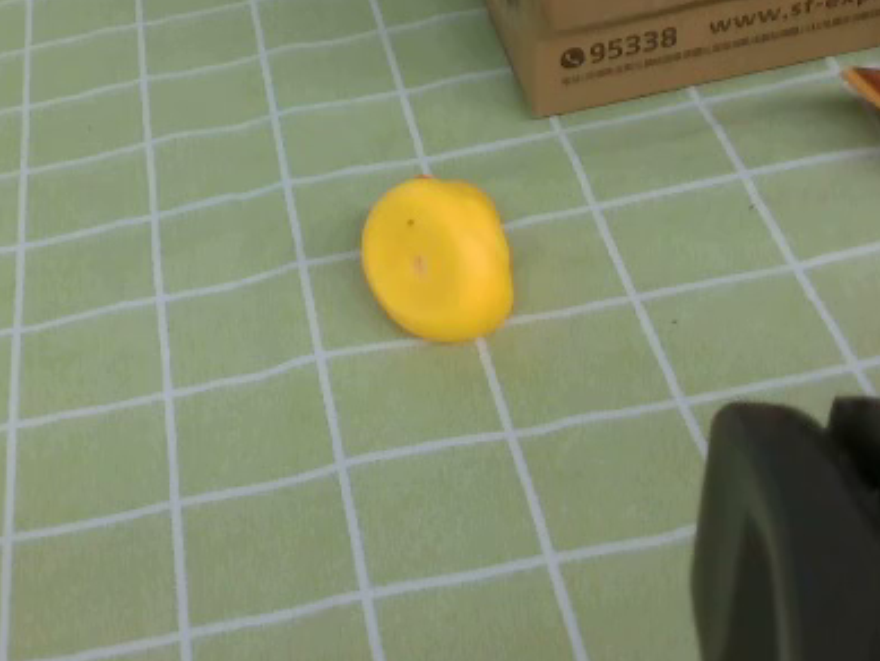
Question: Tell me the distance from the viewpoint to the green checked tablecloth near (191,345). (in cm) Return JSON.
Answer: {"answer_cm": 44.7}

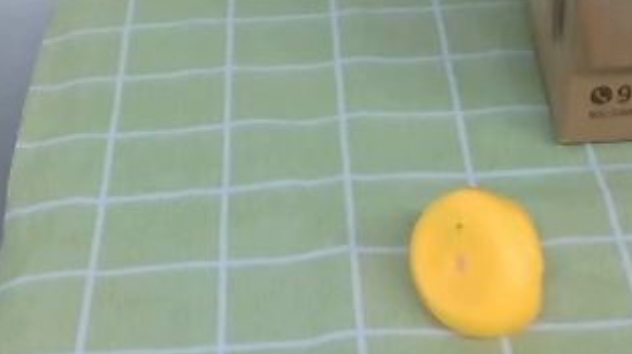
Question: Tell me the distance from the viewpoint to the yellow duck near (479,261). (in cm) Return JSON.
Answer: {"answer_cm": 41.7}

